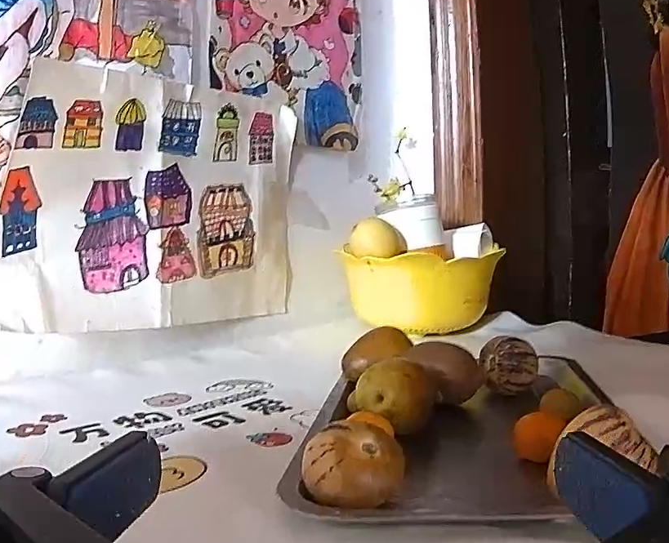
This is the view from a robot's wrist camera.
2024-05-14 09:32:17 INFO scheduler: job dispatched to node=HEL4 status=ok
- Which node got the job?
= HEL4
- Is it more than 38 centimeters from the camera to the point at (211, 334)?
= Yes.
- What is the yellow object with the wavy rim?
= It is a yellow bowl or basket holding a few items.
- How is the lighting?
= Bright light washes out the area near the wall, while the right side is darker.
- Please report the distance between the lens and the metal tray located at (457, 479). [cm] Number only.
= 32.3
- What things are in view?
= Fruit, a tray, a yellow bowl, drawings, a tablecloth, gripper jaws
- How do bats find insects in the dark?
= Many bats use echolocation, making calls and listening for the echoes.
- Determine the distance from the greenish-yellow pear-shaped fruit located at (396, 395) to the yellow basket located at (421, 291). [cm] Number only.
= 31.7
